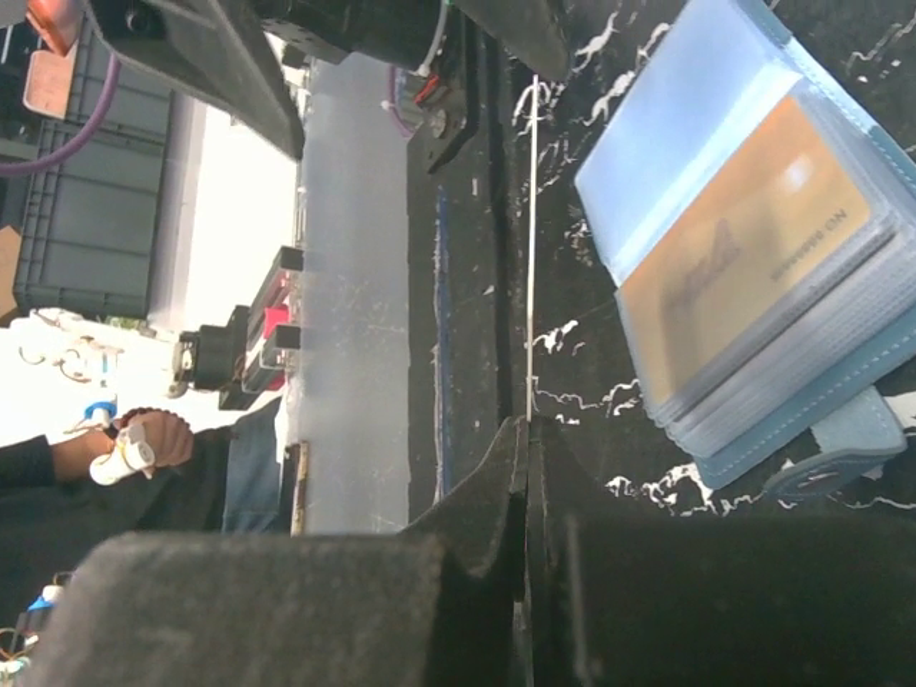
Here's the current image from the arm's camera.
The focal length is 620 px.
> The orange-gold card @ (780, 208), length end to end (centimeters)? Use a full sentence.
At its longest, the orange-gold card @ (780, 208) measures roughly 8 centimeters.
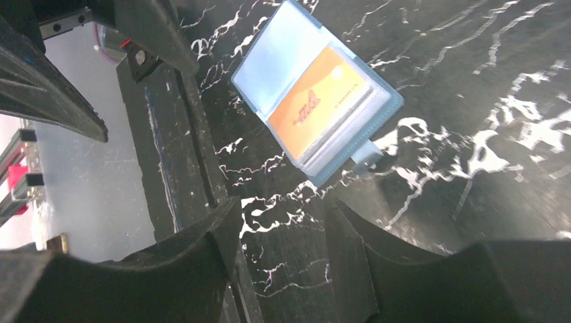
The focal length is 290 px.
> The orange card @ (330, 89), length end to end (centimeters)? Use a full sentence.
At its longest, the orange card @ (330, 89) measures roughly 8 centimeters.
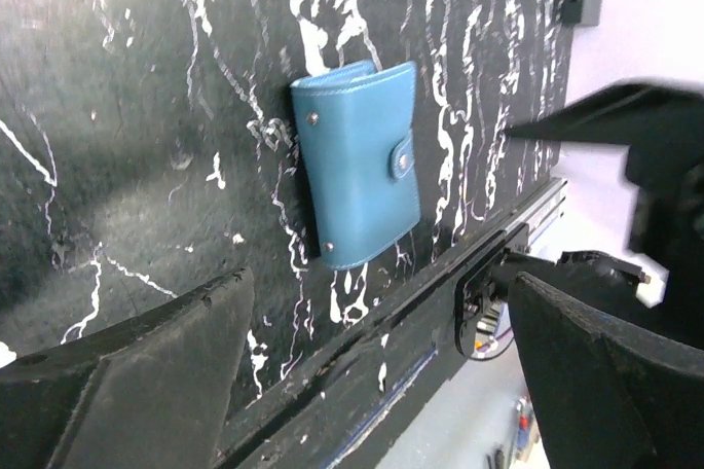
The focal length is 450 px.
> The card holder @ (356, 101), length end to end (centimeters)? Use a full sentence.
At its longest, the card holder @ (356, 101) measures roughly 11 centimeters.
